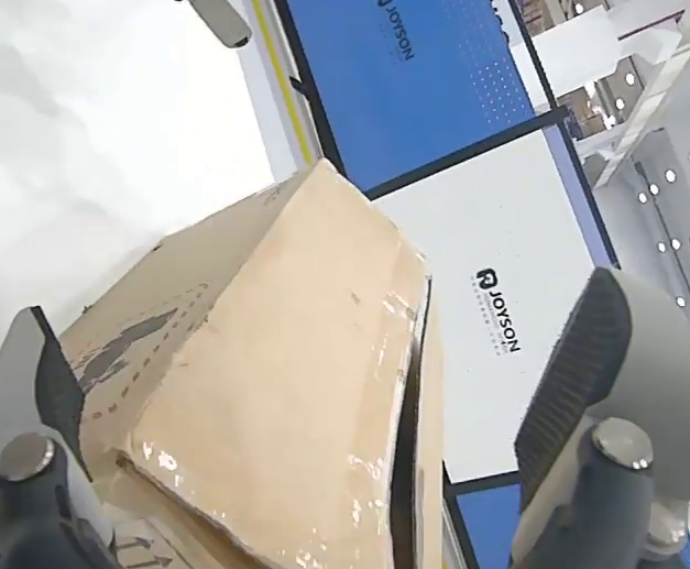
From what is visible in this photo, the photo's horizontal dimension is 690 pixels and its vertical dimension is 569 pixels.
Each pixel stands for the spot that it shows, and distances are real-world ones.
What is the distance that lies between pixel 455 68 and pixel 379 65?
0.400 metres

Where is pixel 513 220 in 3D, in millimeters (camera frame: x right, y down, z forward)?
(790, -282, 2572)

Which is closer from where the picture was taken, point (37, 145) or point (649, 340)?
point (649, 340)

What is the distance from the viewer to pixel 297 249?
0.306m

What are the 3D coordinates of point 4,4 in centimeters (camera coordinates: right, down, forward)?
(-26.3, -21.1, 38.0)

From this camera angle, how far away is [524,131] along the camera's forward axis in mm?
2522

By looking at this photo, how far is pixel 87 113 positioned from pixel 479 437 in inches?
100.01

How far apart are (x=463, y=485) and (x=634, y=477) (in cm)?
282.1

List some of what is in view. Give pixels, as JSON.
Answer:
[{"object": "box", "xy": [266, 375]}]

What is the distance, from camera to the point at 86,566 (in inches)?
2.70

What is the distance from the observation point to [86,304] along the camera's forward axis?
0.367m

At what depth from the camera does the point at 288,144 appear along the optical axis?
99.98 inches

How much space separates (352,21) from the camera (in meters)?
2.721

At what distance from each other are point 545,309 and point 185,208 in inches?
91.27

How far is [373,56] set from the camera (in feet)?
8.899

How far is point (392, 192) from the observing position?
276.2cm

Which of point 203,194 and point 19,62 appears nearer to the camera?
point 19,62
